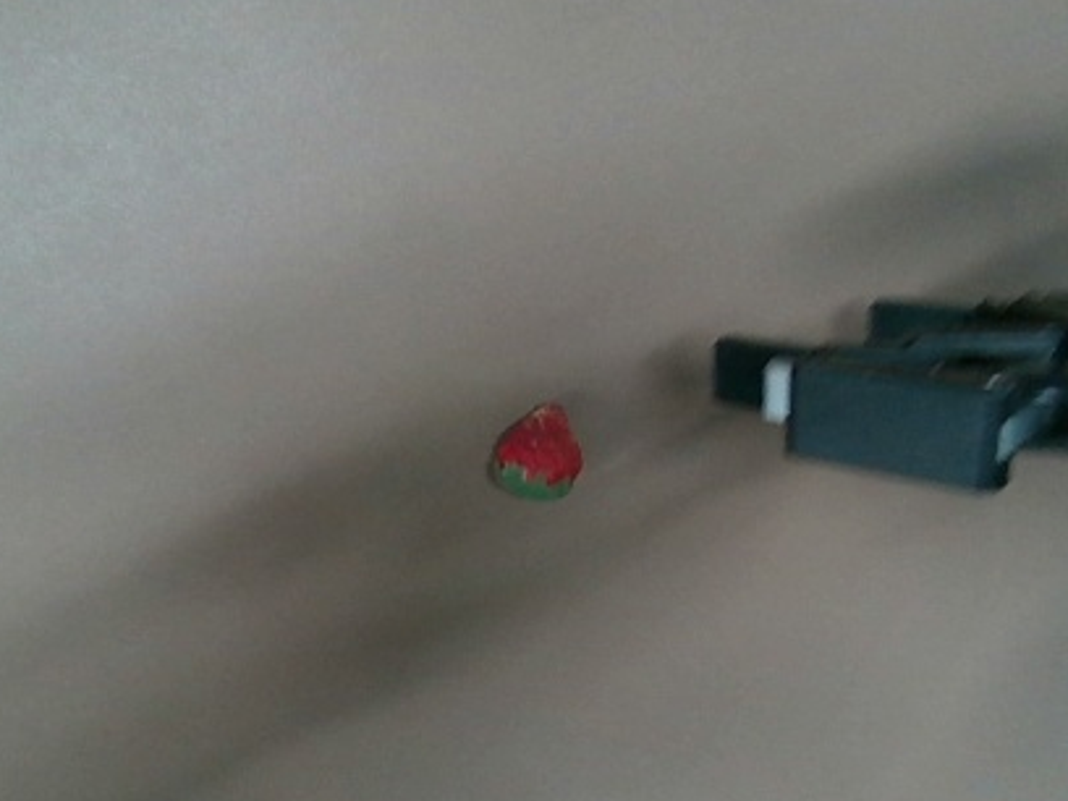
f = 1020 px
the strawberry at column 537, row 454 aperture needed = 3.3 cm.
